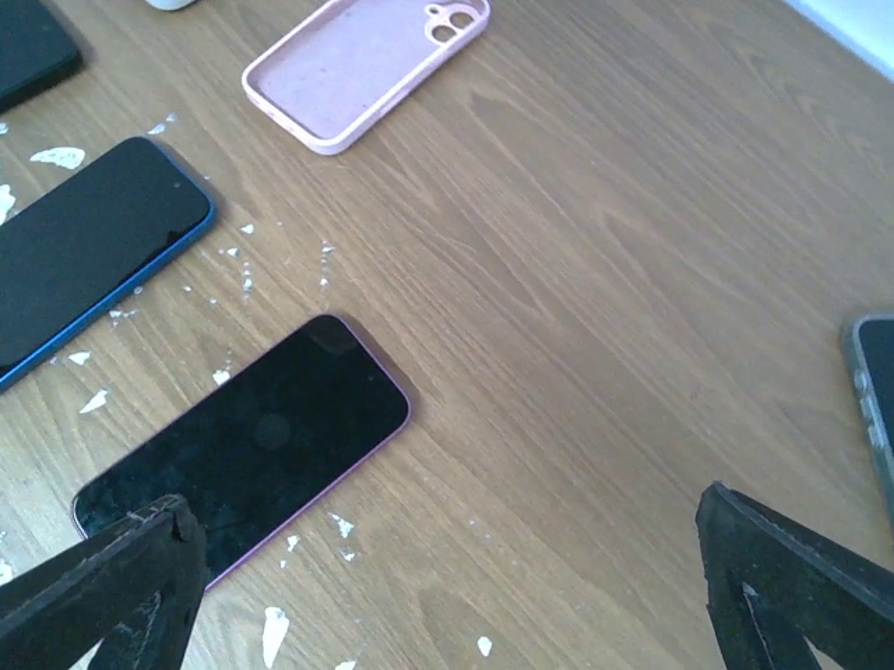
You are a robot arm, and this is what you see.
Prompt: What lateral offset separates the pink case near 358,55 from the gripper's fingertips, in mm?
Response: For the pink case near 358,55: 56 millimeters to the left.

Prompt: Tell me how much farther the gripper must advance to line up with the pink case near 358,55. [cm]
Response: That'd be 29.9 centimeters.

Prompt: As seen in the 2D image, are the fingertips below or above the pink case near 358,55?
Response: The fingertips appear below the pink case near 358,55 in the 2D image.

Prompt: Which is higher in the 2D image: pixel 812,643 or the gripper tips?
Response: In the 2D image, the gripper tips appear higher than pixel 812,643.

